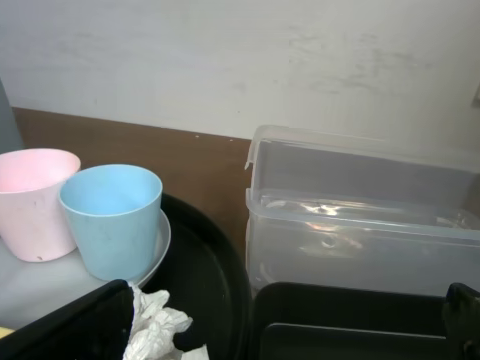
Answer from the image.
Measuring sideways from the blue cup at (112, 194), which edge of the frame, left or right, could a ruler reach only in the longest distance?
right
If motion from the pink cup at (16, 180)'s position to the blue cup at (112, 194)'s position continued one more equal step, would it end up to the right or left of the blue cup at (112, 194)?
right
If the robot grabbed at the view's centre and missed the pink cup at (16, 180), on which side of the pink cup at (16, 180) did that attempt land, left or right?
right
